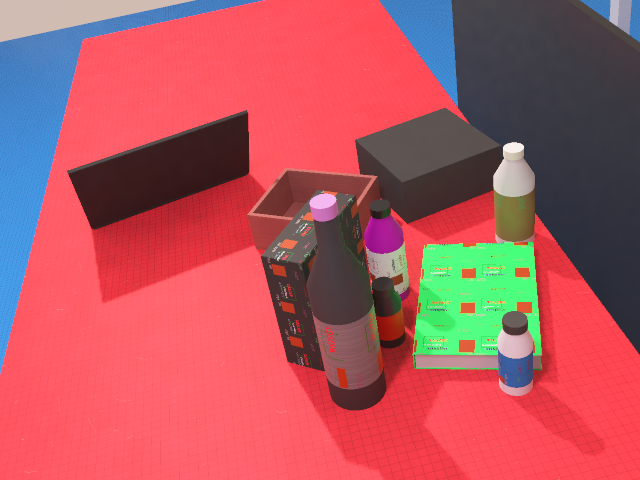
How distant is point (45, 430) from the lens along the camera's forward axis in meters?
1.065

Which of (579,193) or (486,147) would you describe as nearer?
(486,147)

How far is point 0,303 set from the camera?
284.0 centimetres

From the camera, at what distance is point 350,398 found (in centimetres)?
99.3

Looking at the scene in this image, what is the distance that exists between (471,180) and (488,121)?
1.135 m

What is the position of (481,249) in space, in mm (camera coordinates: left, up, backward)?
(-247, -15, -1189)

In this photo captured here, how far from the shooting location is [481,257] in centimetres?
117.4

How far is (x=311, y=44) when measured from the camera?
80.36 inches

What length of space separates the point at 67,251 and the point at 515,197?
0.801 m

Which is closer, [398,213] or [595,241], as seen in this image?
[398,213]

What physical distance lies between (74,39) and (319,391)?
4.628 meters

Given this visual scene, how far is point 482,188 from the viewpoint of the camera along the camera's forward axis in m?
1.348

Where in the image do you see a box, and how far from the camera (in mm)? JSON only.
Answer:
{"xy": [429, 163], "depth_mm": 1306}

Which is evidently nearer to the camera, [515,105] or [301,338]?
[301,338]

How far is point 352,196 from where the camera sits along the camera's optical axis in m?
1.065

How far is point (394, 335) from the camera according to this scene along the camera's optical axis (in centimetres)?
107.4

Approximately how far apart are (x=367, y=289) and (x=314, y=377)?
209mm

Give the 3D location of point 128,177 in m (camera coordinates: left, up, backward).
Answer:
(0.337, 0.110, -1.368)
